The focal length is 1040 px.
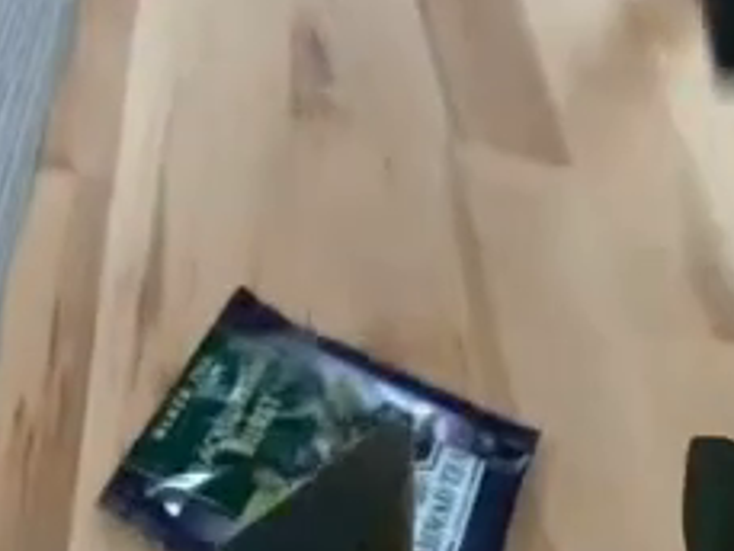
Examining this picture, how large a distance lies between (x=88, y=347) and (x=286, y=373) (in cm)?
4.1

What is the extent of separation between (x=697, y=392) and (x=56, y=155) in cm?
17.1

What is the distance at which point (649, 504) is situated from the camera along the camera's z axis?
23.5cm

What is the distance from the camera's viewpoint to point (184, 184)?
263mm

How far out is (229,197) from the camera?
265mm

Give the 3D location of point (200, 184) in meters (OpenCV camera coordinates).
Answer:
(-0.041, -0.022, 0.265)

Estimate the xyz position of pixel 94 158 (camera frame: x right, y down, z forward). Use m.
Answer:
(-0.065, -0.028, 0.259)

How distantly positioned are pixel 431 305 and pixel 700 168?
5.39 inches

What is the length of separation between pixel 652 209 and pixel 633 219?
0.034 feet

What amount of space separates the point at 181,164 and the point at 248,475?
0.303ft

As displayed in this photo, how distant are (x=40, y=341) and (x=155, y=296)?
28mm

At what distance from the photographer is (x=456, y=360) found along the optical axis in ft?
0.817

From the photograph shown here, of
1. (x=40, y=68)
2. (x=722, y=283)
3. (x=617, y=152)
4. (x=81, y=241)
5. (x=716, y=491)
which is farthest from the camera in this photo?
(x=617, y=152)

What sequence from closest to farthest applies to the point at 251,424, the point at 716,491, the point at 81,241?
the point at 716,491 < the point at 251,424 < the point at 81,241

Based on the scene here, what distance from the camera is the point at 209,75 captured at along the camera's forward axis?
296 millimetres

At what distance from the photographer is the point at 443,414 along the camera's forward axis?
0.233 meters

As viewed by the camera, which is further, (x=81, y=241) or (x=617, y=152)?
(x=617, y=152)

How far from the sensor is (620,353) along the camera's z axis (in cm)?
26.9

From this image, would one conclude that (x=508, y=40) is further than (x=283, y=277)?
Yes

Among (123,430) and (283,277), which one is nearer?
(123,430)

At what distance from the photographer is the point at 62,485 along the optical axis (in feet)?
0.647

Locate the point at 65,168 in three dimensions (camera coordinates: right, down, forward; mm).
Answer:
(-70, -25, 255)

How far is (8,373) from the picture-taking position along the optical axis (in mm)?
211
